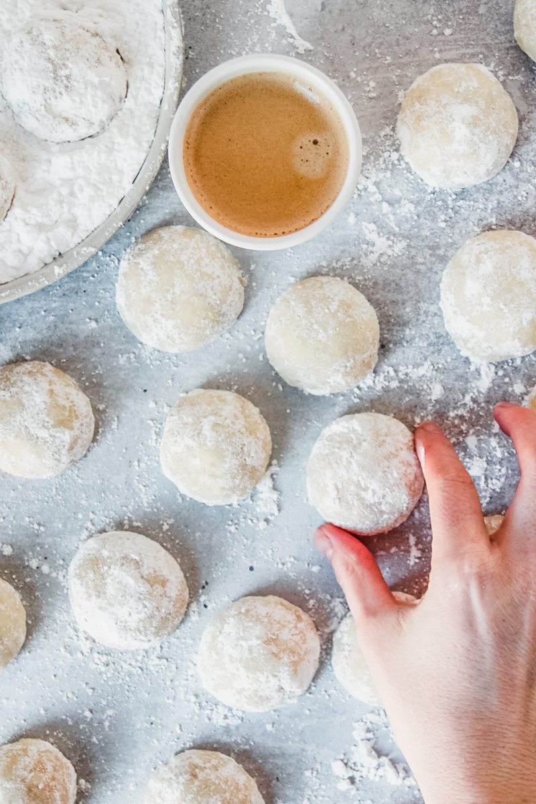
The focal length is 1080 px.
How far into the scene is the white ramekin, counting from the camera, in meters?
0.347
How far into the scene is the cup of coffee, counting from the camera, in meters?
0.352
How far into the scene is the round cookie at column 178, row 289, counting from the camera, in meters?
0.364
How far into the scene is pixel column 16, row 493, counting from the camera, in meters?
0.381
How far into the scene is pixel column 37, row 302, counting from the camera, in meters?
0.379
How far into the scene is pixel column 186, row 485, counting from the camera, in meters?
0.370
